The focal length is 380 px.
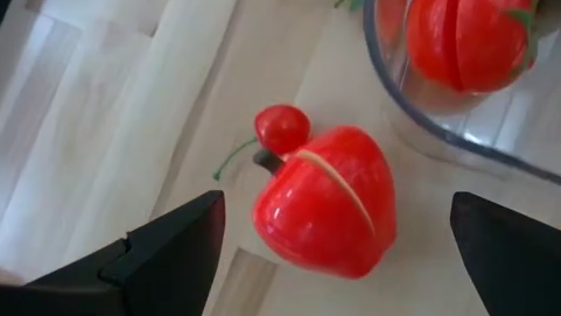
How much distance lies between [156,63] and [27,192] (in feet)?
0.336

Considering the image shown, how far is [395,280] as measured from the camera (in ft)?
0.572

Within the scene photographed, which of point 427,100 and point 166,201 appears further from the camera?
point 166,201

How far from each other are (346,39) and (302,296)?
0.421ft

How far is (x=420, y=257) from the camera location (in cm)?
17.3

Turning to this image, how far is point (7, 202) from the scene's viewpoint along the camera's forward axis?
0.221 meters

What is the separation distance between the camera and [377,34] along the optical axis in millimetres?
180

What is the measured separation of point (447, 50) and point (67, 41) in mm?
204

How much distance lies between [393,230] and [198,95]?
0.391 feet

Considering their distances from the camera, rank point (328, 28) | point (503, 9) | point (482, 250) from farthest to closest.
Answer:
1. point (328, 28)
2. point (503, 9)
3. point (482, 250)

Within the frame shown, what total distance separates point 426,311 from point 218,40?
0.553 feet

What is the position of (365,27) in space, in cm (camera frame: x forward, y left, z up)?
(17.8, -4.1, 6.3)

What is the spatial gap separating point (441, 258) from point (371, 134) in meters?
0.066

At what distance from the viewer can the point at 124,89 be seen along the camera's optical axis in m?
0.210

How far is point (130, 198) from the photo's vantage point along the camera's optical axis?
0.205 m

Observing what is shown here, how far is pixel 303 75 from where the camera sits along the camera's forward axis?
190 mm

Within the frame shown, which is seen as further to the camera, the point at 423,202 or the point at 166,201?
the point at 166,201

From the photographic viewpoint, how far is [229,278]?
19.1 cm

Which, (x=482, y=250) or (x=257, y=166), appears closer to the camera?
(x=482, y=250)

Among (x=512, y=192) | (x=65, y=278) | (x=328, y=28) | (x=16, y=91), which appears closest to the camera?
(x=65, y=278)

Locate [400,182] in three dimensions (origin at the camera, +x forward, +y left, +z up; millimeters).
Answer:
(176, -57, -12)

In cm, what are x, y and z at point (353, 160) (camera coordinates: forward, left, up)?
(13.8, -2.7, -0.1)

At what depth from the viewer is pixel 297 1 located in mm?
193
